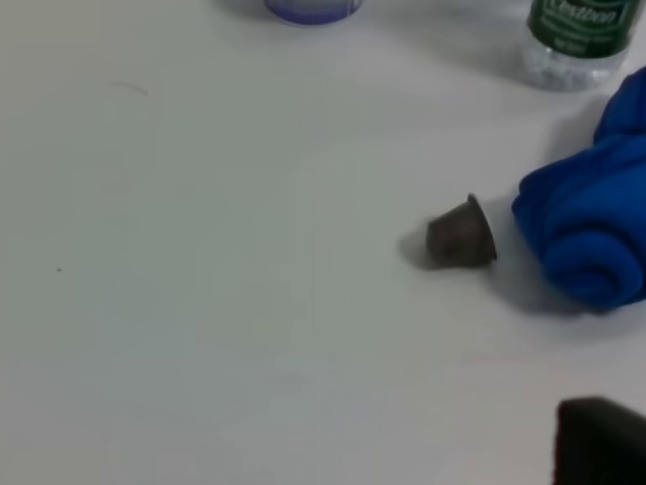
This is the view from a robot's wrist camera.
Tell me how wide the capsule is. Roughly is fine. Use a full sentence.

Side to side, the width of the capsule is about 33 mm.

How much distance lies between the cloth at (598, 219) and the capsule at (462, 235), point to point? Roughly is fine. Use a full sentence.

The direct distance between the cloth and the capsule works out to 61 mm.

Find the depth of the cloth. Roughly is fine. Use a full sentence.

In this image, the depth of the cloth is roughly 404 mm.

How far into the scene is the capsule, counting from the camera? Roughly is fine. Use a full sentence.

From where the picture was taken, the capsule is about 438 mm away.

